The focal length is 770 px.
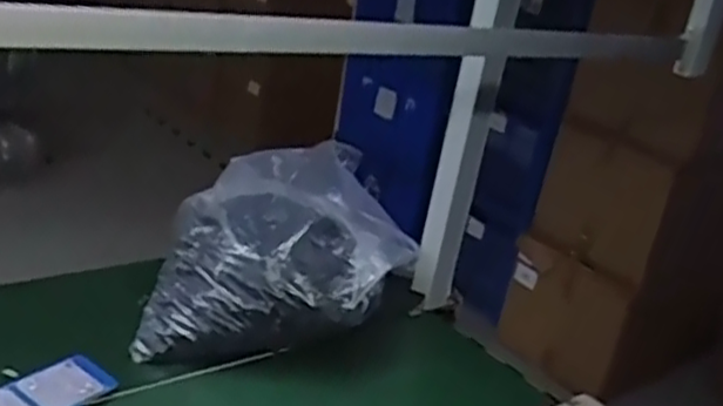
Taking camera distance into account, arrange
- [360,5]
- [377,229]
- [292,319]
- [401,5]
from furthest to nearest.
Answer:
[360,5], [401,5], [377,229], [292,319]

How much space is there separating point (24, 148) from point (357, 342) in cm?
188.5

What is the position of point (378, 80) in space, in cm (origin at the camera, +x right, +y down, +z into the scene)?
(5.2, -37.4, 235.4)

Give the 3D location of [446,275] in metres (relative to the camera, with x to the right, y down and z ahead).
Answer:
(0.126, 0.107, 1.146)

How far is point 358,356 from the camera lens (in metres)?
1.077

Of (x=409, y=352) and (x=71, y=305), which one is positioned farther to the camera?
(x=409, y=352)

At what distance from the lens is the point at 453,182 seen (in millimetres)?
1079

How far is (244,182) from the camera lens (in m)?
1.117

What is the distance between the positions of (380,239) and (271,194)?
17.7 cm

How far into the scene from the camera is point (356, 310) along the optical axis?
0.972 meters

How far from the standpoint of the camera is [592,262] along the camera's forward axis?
2.321m

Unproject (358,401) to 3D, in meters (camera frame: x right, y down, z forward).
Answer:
(-0.004, 0.277, 1.076)

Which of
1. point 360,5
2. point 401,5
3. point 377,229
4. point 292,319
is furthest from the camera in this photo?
point 360,5

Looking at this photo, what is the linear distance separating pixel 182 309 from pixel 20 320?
0.211 meters

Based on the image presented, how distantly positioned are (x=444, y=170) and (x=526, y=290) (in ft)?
4.148

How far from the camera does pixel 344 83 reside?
2524 millimetres

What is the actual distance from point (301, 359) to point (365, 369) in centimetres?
10.7

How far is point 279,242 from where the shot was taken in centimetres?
96.4

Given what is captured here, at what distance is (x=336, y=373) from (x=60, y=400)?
37.3 cm

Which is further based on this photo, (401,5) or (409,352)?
(401,5)

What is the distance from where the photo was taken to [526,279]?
2.256 metres

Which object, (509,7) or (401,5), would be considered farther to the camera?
(401,5)

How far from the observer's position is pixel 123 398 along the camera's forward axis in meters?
0.866
